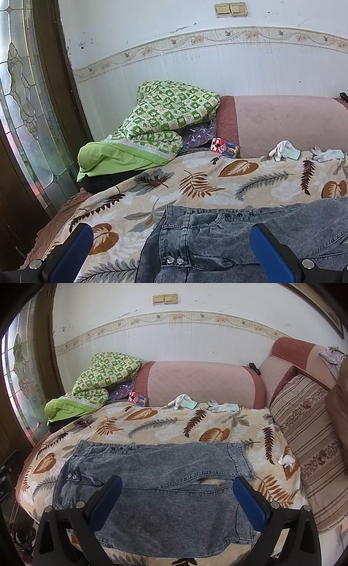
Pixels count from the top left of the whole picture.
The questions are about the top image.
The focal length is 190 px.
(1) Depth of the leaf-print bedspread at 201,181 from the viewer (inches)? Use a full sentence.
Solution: Measured from the camera, the leaf-print bedspread at 201,181 is 24.4 inches away.
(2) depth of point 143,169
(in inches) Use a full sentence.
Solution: The depth of point 143,169 is 27.5 inches.
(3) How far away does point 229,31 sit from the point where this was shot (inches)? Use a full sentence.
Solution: From the lens, point 229,31 is about 33.2 inches away.
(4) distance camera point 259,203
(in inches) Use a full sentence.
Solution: From the viewpoint of this photo, point 259,203 is 18.5 inches away.
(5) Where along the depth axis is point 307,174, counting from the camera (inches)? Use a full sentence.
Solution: Point 307,174 appears at a camera distance of 21.0 inches.
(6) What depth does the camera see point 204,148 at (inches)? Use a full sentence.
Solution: Point 204,148 sits 32.0 inches from the camera.
